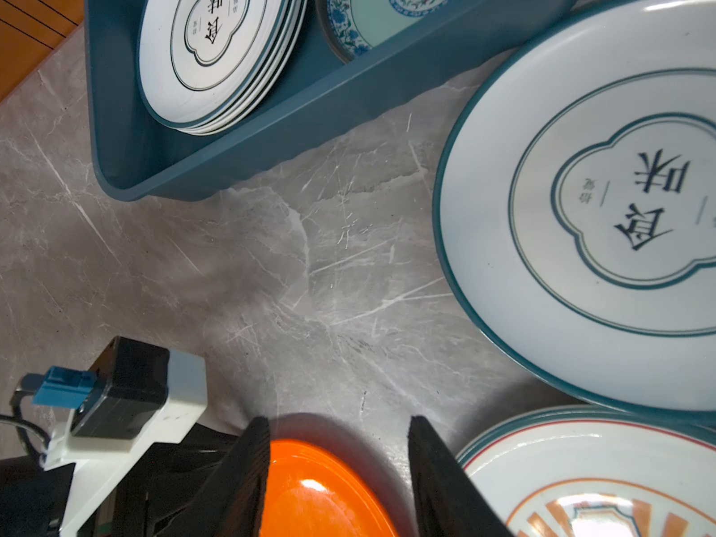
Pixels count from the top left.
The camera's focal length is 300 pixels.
Camera distance of pixel [251, 477]? In m, please. Format: JSON
=> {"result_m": 0.075}
What depth would a depth sensor at the camera report for pixel [163, 96]? In m, please. Format: JSON
=> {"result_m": 0.252}
What distance is pixel [641, 173] from the camera at? In m, please. Format: JSON
=> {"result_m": 0.154}
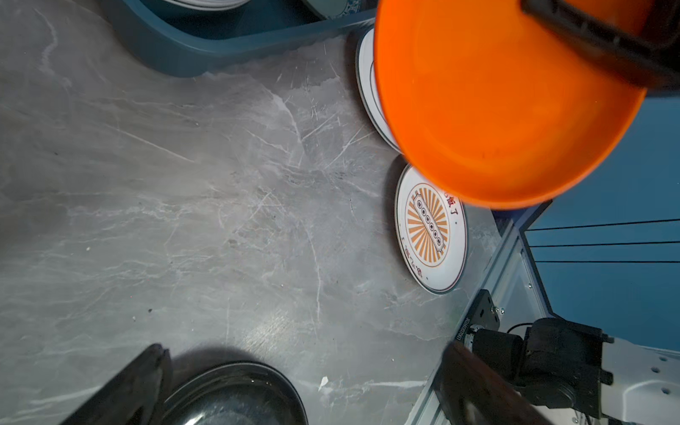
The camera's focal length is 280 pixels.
Camera distance of pixel [210, 230]? In m, please. Format: JSON
=> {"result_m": 0.222}
What depth would a depth sensor at the camera report for pixel [114, 152]? In m, please. Format: JSON
=> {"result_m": 0.181}
What distance is pixel [65, 283] from the camera at? In m, please. Format: JSON
=> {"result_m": 0.158}
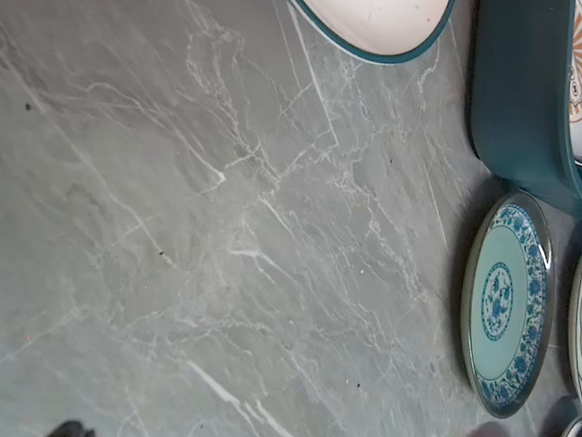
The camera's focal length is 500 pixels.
Camera distance of pixel [330, 377]? In m, please. Format: JSON
=> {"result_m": 0.255}
What depth would a depth sensor at the camera report for pixel [6, 162]? In m, please. Format: JSON
=> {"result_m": 0.152}
What distance is pixel [487, 54] from the camera at? In m, please. Format: JSON
=> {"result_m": 0.317}
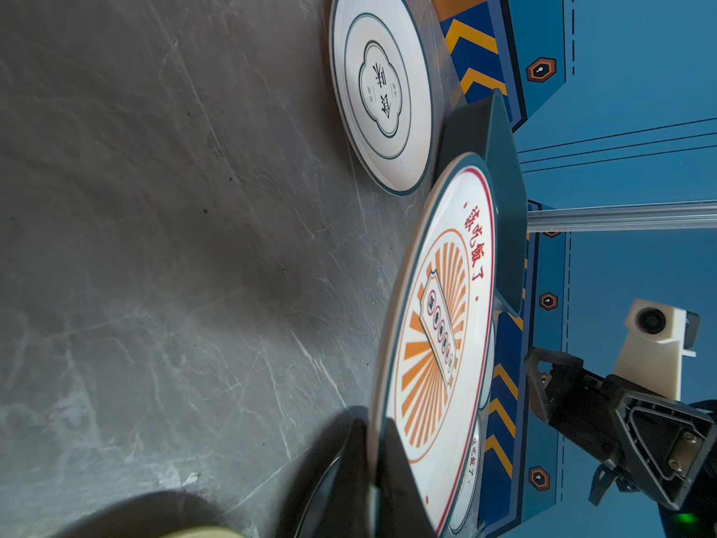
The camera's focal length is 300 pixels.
Camera distance of pixel [90, 508]? In m, please. Format: JSON
=> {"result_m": 0.136}
What depth would a depth sensor at the camera report for pixel [332, 250]? In m, please. Format: JSON
=> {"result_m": 0.249}
What distance is pixel [440, 490] from the camera at? In m, please. Format: JSON
=> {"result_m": 0.151}
